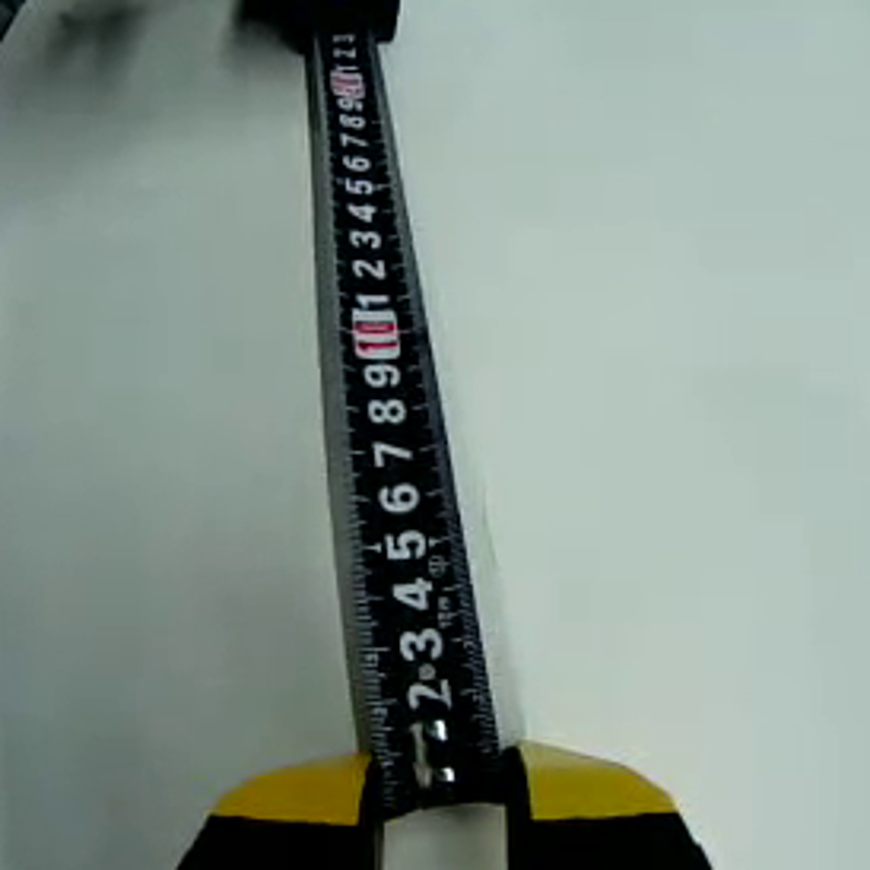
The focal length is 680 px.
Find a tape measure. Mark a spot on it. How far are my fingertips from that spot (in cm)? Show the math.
Where the fingertips would meet: pixel (441, 746), depth ≈ 12.5 cm
Tape measure: pixel (414, 633), depth ≈ 12.4 cm
Ahead = object depth - fingertip depth = 12.4 - 12.5 = -0.1 cm
Right of the fingertips ≈ -0.5 cm
Down from the fingertips ≈ -2.5 cm
Straight-line distance = √(ahead² + right² + down²) = √((-0.1)² + (-0.5)² + (-2.5)²) = 2.6 cm
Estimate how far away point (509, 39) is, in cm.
21.5
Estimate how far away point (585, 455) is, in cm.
15.1
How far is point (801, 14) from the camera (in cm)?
22.9
